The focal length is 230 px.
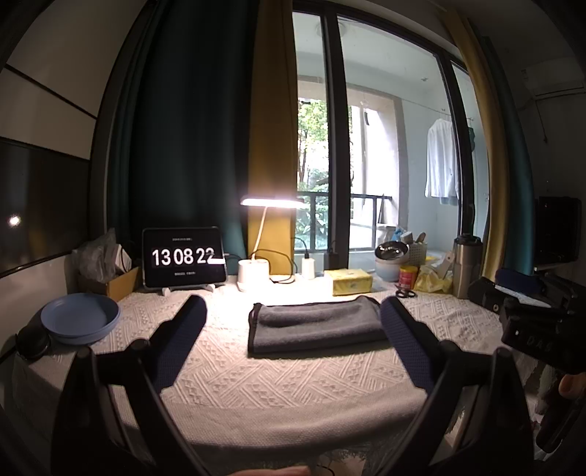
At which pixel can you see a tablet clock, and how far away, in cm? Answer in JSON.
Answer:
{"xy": [183, 256], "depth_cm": 59.2}

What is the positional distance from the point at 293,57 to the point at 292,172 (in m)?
0.411

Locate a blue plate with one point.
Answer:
(81, 319)

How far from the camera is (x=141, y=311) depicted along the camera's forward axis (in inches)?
16.02

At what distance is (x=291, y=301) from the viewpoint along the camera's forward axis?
558 millimetres

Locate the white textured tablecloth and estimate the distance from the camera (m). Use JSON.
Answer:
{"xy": [256, 381], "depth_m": 0.260}

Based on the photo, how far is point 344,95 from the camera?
2.603ft

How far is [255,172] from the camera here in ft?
2.059

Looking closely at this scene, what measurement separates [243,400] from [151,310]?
33.1 centimetres

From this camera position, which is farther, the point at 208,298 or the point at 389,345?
the point at 208,298

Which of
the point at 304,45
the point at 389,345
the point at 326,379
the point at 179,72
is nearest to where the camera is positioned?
the point at 326,379

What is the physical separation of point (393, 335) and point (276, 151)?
612 millimetres

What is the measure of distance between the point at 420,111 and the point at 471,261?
265.9 cm

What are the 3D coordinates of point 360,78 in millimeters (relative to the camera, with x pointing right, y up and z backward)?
(807, 1855, -2064)

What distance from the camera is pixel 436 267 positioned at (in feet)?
1.866

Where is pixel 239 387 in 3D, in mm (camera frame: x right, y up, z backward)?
(-70, -201, -241)

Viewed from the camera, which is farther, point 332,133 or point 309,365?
point 332,133

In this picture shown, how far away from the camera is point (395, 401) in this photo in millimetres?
201

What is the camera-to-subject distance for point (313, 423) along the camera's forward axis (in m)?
0.183

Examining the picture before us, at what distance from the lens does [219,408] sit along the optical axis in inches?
7.79

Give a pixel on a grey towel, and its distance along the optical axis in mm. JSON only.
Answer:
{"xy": [315, 326], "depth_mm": 401}
